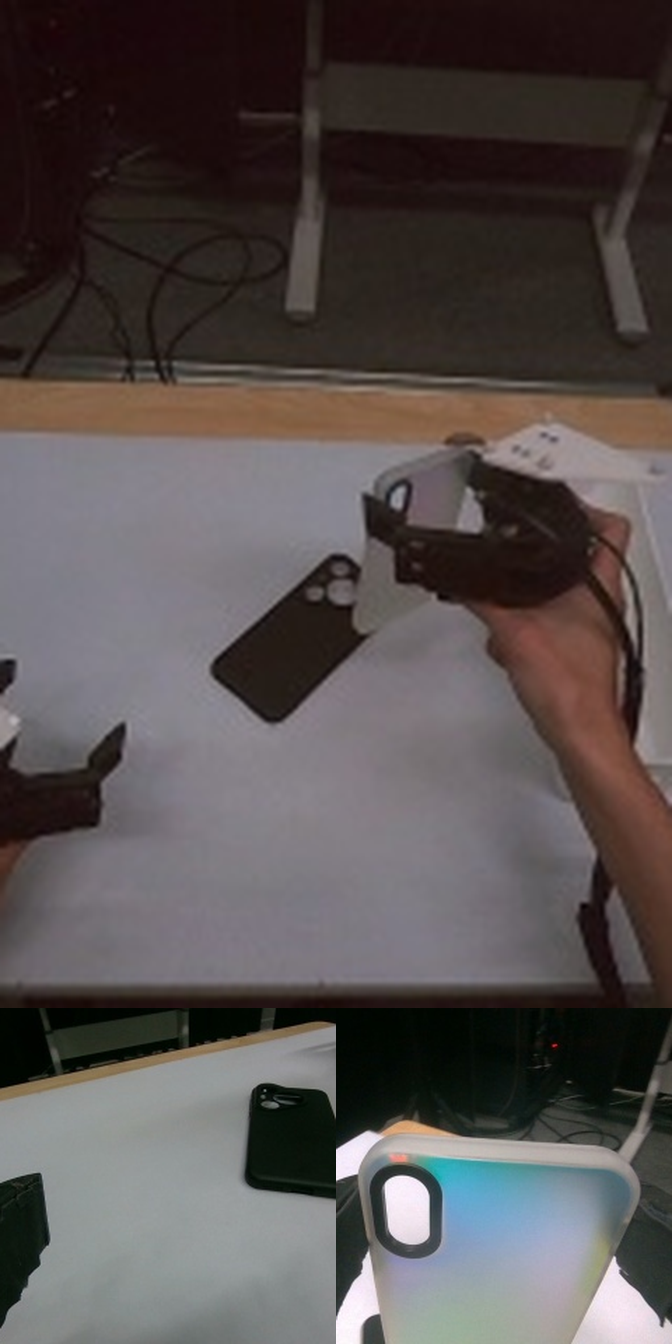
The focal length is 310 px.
farther of pixel (352, 1085) and pixel (515, 1079): pixel (515, 1079)
farther of pixel (598, 1263) and pixel (525, 1132): pixel (525, 1132)
pixel (352, 1085) ↔ pixel (610, 1145) distance (m): 1.29
